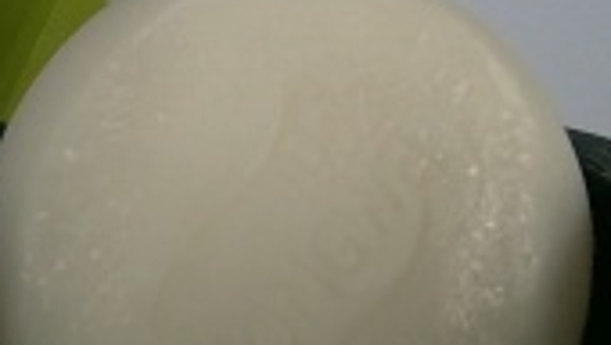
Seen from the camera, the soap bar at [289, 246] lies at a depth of 75 mm.
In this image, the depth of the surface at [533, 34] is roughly 202 mm.
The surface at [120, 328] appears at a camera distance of 74 mm.
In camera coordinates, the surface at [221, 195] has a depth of 75 mm.
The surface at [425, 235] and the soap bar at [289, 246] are 13 mm apart.
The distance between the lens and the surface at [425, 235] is 76 mm.
